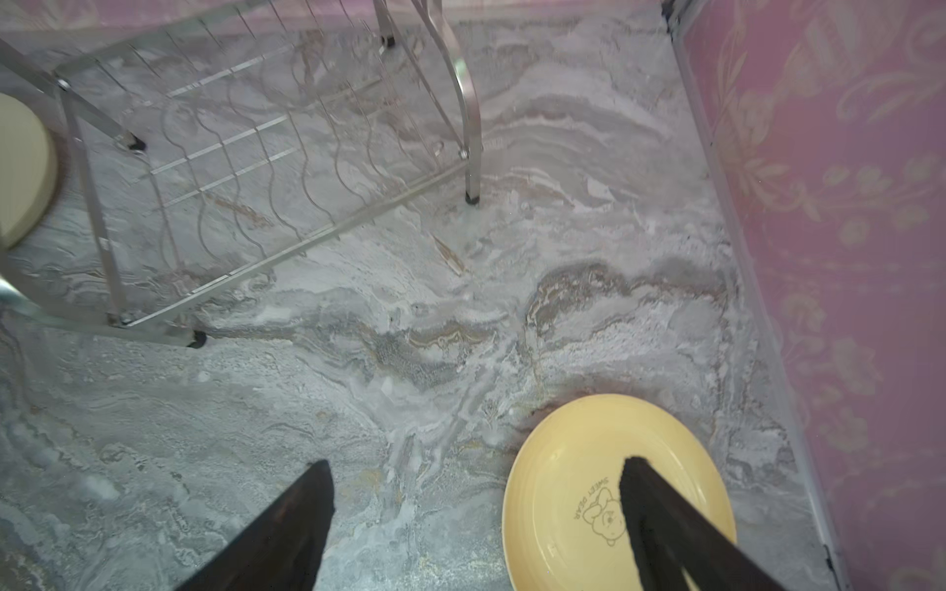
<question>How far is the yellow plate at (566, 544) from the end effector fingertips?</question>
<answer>0.272 meters</answer>
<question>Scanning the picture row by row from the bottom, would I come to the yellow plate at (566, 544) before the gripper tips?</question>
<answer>yes</answer>
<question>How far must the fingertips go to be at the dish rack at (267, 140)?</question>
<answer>0.431 meters</answer>
